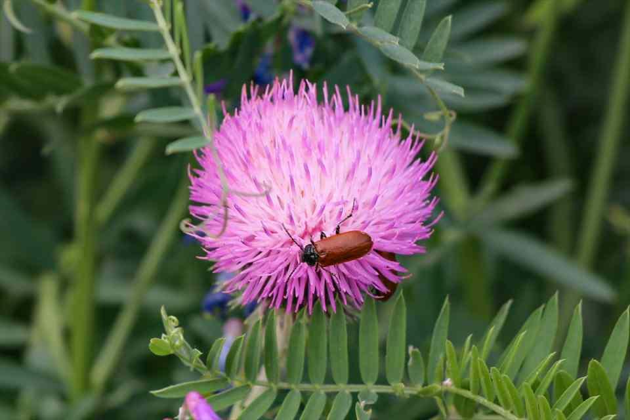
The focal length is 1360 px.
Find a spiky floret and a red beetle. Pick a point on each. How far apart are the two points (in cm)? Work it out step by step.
Spiky floret: pixel (310, 195), depth ≈ 23.1 cm
Red beetle: pixel (335, 247), depth ≈ 22.8 cm
Offset in the image plane ≈ 1.0 cm
Depth offset = 23.1 - 22.8 = 0.3 cm
Straight-line distance = √(offset in the image plane² + depth offset²) = √(1.0² + 0.3²) = 1.0 cm
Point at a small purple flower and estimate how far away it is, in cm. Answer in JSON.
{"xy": [301, 46], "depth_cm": 28.5}
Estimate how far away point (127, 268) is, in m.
0.411
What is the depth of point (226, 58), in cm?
27.0
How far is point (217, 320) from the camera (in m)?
0.305
